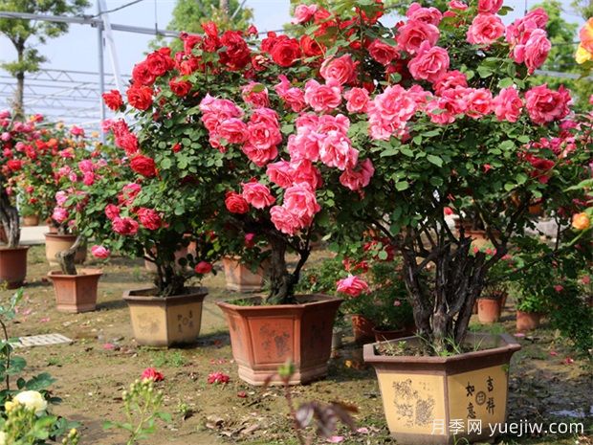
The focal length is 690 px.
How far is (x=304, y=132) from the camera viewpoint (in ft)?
9.48

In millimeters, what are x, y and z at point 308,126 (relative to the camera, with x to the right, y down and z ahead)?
(51, -406, 2943)

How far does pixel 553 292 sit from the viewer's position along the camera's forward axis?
4.41 meters

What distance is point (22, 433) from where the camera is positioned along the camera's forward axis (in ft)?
6.63

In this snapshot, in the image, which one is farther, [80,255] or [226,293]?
[80,255]

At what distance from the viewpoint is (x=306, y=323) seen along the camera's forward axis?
173 inches

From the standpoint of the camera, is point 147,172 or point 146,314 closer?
point 147,172

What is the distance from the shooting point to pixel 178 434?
11.6 feet

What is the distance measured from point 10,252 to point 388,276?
5.46 metres

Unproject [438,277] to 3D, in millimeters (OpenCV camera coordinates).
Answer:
(699, 268, 3412)

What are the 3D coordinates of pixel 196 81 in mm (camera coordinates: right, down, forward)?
(-560, -788, 3885)

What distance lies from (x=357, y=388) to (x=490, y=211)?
4.91ft

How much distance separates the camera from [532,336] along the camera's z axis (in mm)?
5582

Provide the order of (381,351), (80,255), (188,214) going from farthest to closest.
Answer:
(80,255) > (188,214) > (381,351)

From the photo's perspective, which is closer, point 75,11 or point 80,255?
point 80,255

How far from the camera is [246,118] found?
358 centimetres

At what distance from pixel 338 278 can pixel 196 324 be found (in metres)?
1.30

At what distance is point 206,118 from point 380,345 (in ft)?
4.75

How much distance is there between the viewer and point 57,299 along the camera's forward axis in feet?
24.2

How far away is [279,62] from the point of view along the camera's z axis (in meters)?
3.69

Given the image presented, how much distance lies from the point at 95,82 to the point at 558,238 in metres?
22.8

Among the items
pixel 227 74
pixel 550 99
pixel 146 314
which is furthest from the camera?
pixel 146 314

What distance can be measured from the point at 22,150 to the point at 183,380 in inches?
208
